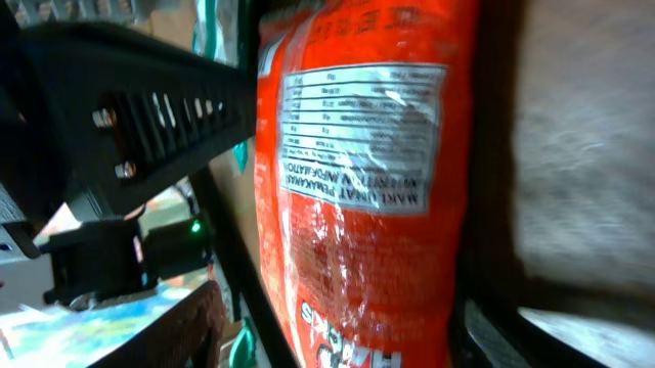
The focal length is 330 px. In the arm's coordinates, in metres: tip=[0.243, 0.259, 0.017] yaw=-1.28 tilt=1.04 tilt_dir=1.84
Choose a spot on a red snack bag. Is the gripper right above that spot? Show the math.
Red snack bag: at (364, 93)
Where the gripper would land: (323, 304)
Offset right in the picture ≈ 0.005 m
Offset up in the picture ≈ 0.059 m
Picture right, in the arm's axes = (cos(yaw), sin(yaw)) = (cos(-1.28), sin(-1.28)) = (0.287, -0.958)
Picture up, in the arm's axes = (-sin(yaw), cos(yaw)) = (0.958, 0.287)
Move = offset right × picture right + offset up × picture up = 0.005 × (0.287, -0.958) + 0.059 × (0.958, 0.287) = (0.058, 0.012) m
Goal = tip + move = (0.243, 0.259) + (0.058, 0.012) = (0.301, 0.271) m
Length of the move = √(0.058² + 0.012²) = 0.059 m
Lined up (within 0.02 m)? 0.059 ≥ 0.02, so no
